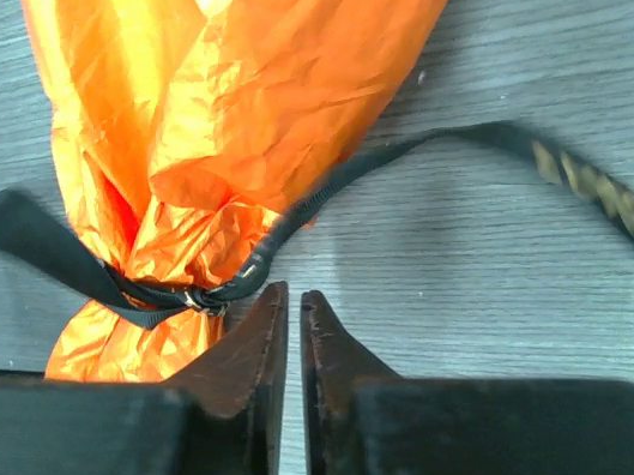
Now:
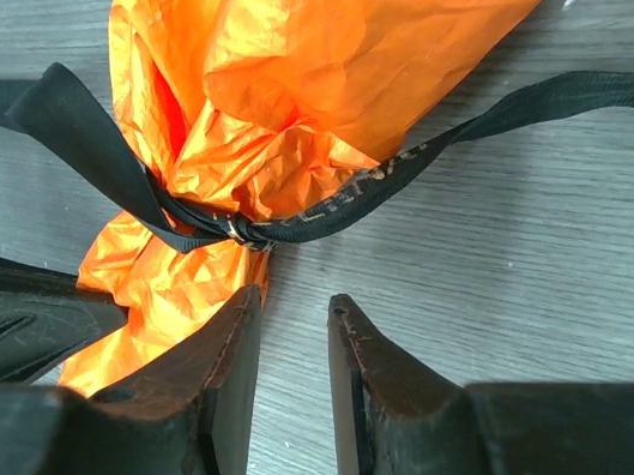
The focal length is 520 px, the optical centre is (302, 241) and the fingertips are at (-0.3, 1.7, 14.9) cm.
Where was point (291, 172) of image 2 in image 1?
[233, 242]
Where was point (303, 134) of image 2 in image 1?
[238, 209]
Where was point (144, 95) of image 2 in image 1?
[97, 201]
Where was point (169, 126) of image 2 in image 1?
[122, 223]
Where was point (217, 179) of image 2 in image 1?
[170, 260]
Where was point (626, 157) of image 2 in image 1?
[490, 191]
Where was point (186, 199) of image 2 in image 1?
[145, 281]
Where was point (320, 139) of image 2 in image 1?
[252, 211]
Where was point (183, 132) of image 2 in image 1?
[135, 226]
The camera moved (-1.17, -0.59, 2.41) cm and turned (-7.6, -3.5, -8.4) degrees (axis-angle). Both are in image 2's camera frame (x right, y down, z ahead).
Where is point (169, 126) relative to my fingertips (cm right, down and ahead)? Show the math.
In image 1: (122, 223)
Lens distortion: small
Without the rotation = (122, 223) rotated by (7.6, 3.5, 8.4) degrees = (164, 131)
Parallax in x = 164 − 169 = -5 px, too small to triangulate
Depth ≈ 14.5 cm
Right of the camera = (x − centre x) × depth ÷ focal length = (169 − 302) × 14.5 ÷ 520 = -3.7 cm
Down from the camera = (y − centre y) × depth ÷ focal length = (126 − 241) × 14.5 ÷ 520 = -3.2 cm
Offset = (right, down, depth) − fingertips = (-3.7, -3.2, 14.5) − (-0.3, 1.7, 14.9) = (-3.4, -4.9, -0.4) cm
Between the fingers? no
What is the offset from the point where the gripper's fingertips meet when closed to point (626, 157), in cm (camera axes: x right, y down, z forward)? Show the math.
In image 1: (490, 191)
Lens distortion: small
Without the rotation = (490, 191) rotated by (7.6, 3.5, 8.4) degrees = (541, 150)
Parallax in x = 541 − 626 = -85 px
Pixels from centre = 541 − 302 = 239 px
Depth = (focal length × move right − pixels from centre × move ahead) ÷ parallax = (520 × (-1.17) − 239 × 2.41) ÷ (-85) = (-608.4 − 575.99) ÷ (-85) = -1184.39 ÷ (-85) = 13.9 cm
Right of the camera = (x − centre x) × depth ÷ focal length = (626 − 302) × 13.9 ÷ 520 = 8.7 cm
Down from the camera = (y − centre y) × depth ÷ focal length = (157 − 241) × 13.9 ÷ 520 = -2.2 cm
Offset = (right, down, depth) − fingertips = (8.7, -2.2, 13.9) − (-0.3, 1.7, 14.9) = (9.0, -3.9, -1.0) cm
Between the fingers? no
